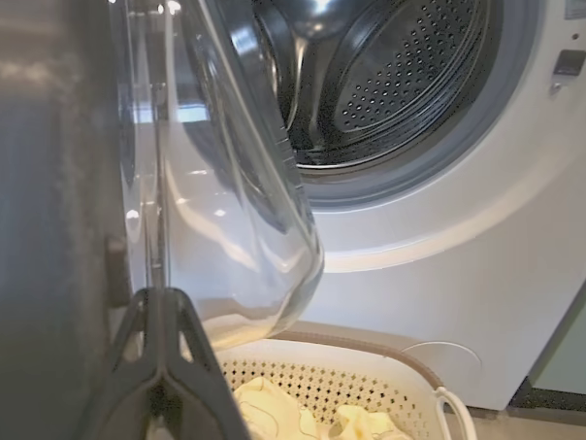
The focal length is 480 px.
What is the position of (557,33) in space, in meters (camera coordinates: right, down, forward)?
(0.218, -0.157, 0.468)

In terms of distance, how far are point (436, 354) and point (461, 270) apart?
5.43 inches

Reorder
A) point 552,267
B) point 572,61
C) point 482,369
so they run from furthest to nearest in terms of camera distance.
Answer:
point 482,369 → point 552,267 → point 572,61

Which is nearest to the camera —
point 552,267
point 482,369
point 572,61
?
point 572,61

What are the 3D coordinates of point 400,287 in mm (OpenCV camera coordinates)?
(121, 81, 606)

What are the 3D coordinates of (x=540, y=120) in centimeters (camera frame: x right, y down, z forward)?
(22.4, -9.1, 51.2)

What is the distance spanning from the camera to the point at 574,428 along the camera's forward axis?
75.3cm

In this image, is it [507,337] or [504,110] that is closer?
[504,110]

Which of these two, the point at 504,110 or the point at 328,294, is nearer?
the point at 504,110

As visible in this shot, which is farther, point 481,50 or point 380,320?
point 380,320

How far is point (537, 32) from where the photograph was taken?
46.8 cm

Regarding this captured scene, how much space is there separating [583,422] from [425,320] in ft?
1.027

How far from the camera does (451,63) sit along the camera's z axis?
502 mm

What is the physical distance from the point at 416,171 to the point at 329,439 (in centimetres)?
34.4

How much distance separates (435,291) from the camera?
60.7cm

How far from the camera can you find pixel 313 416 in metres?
0.664

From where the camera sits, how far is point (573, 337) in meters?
0.640

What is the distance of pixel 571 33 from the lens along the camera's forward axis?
46.8 centimetres

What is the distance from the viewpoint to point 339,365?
631 millimetres

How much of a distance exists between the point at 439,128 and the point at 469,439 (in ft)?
0.988

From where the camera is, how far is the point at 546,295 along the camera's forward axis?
1.985ft

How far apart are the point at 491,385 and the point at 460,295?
167mm

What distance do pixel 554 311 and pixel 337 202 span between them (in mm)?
274
